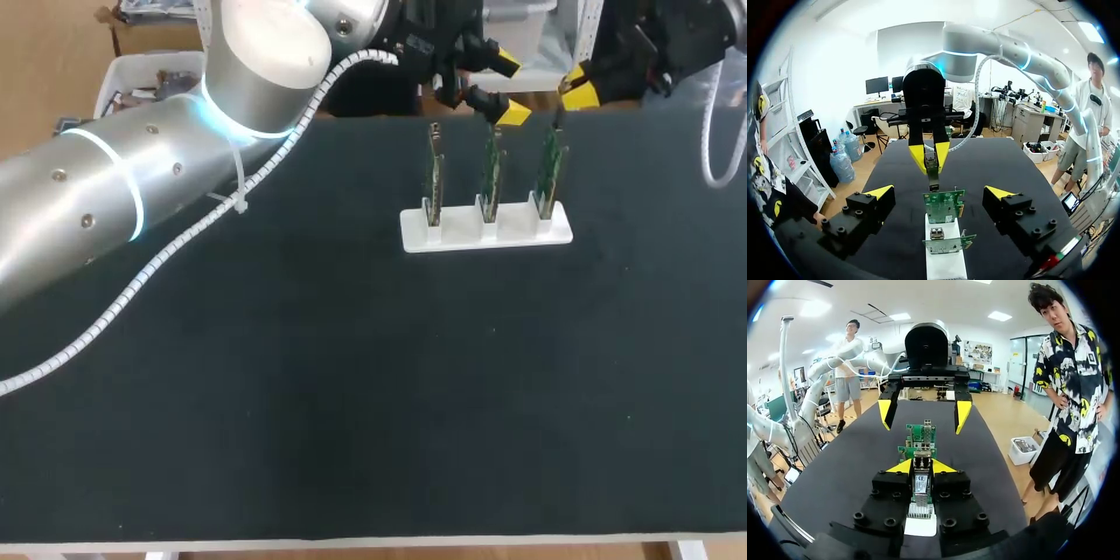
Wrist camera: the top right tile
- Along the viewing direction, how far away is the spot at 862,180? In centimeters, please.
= 130.2
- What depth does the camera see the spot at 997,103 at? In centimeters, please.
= 221.3
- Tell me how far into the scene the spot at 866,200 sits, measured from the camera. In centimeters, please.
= 6.4
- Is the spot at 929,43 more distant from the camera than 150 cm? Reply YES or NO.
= YES
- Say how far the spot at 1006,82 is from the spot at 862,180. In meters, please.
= 3.405
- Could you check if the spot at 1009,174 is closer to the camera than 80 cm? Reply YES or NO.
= YES
